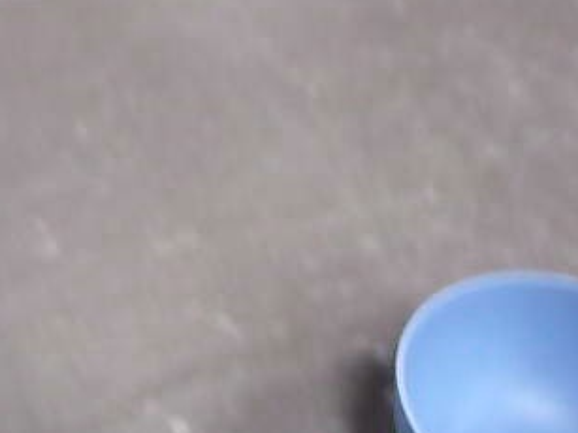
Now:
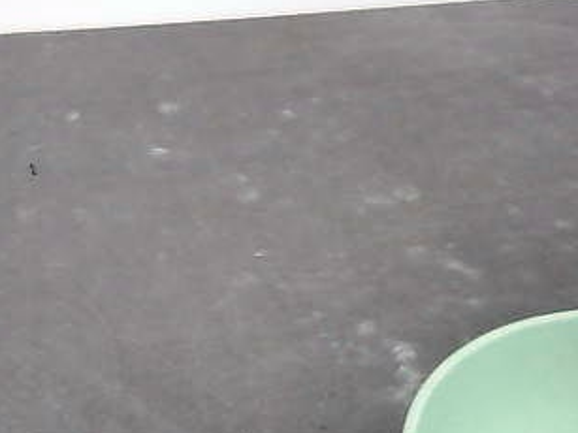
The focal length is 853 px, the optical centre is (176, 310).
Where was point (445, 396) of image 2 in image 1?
out of view
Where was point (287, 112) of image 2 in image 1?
[81, 129]
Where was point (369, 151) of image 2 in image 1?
[155, 181]
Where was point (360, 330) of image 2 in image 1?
[146, 408]
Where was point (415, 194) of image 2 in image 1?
[193, 236]
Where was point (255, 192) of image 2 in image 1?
[54, 245]
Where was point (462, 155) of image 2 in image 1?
[235, 181]
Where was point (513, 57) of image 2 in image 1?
[285, 40]
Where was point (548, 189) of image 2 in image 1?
[304, 221]
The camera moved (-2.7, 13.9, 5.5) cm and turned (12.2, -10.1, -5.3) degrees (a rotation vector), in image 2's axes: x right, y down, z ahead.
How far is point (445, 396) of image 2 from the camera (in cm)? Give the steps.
Match in image 1: out of view, so can't triangulate
Depth ≈ 22.1 cm
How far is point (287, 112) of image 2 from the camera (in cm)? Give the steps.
Match in image 1: (81, 129)
Lens distortion: small
Without the rotation = (81, 129) rotated by (-12.2, 10.1, 5.3) degrees = (241, 313)
Disparity in y = 313 − 112 = 201 px
Pixels from centre = 313 − 310 = 3 px
Depth = (focal length × move down − pixels from centre × move ahead) ÷ disparity = (853 × 13.9 − 3 × 5.5) ÷ 201 = (11856.7 − 16.5) ÷ 201 = 11840.2 ÷ 201 = 58.9 cm
